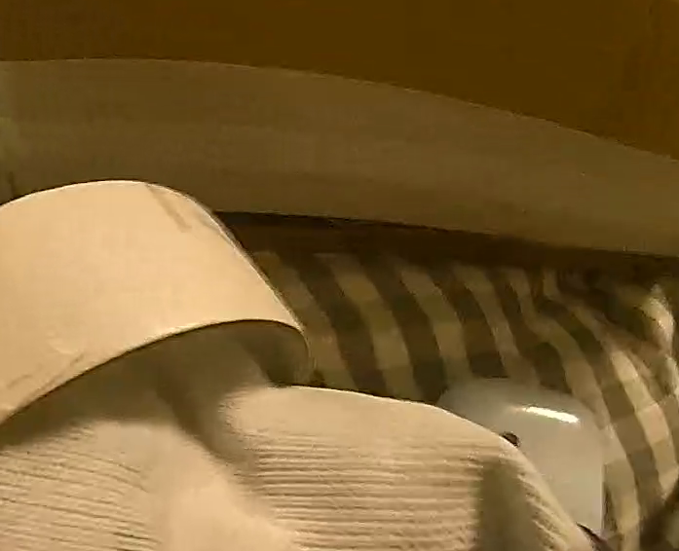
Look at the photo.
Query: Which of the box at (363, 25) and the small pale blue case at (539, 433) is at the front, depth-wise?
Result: The box
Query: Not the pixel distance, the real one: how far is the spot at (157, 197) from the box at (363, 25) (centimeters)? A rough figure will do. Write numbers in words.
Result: Six centimetres
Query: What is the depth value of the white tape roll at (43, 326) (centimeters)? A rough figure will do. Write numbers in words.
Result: Six centimetres
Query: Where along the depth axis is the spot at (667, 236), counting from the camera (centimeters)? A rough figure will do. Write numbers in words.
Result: Eighteen centimetres
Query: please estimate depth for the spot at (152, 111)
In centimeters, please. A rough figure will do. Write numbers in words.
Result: Twelve centimetres
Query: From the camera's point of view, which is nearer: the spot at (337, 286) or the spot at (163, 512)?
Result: The spot at (163, 512)
